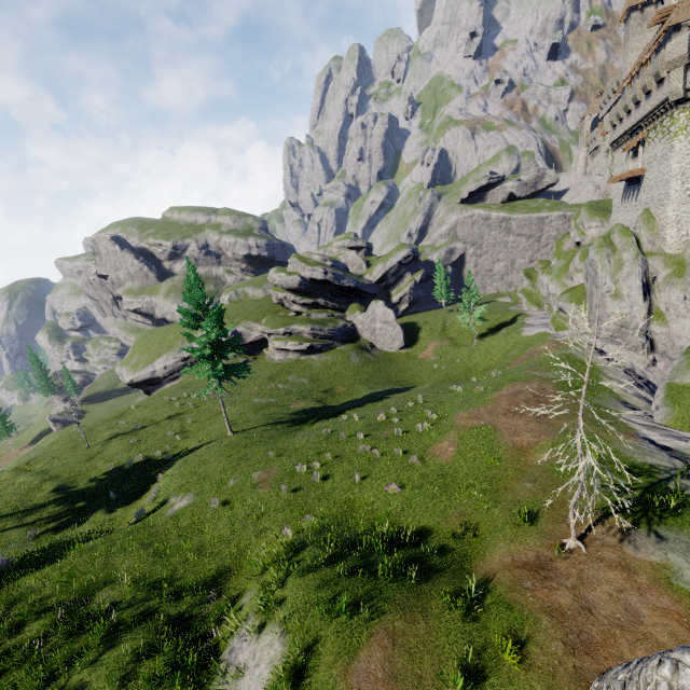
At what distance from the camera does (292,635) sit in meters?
10.2

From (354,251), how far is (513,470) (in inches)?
2191

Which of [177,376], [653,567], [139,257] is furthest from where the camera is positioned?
[139,257]

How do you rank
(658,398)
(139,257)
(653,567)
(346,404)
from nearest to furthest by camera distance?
(653,567) < (658,398) < (346,404) < (139,257)

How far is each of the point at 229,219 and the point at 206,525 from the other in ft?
247

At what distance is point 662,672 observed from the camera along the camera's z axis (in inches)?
233

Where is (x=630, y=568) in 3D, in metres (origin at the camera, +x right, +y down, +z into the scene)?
(8.67, 6.80, 10.48)

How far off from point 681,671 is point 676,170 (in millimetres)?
36046

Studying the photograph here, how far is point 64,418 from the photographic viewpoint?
64.2 m

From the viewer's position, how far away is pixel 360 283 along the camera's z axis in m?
61.7

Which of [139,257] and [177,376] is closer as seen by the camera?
[177,376]

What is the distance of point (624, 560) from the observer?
424 inches

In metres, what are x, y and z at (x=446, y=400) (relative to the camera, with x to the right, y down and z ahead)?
(8.57, 4.67, 29.03)

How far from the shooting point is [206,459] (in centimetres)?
2609

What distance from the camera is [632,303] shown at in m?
28.2

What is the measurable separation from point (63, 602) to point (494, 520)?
60.1ft

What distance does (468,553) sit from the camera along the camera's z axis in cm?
1369

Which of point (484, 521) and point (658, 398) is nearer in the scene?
point (484, 521)

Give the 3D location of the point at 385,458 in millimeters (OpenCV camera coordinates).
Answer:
(2417, 6800, 20625)

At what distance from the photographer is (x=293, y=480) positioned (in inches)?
835

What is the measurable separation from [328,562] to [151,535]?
1146cm

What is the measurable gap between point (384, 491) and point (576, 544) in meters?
8.88

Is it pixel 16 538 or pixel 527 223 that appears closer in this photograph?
pixel 16 538
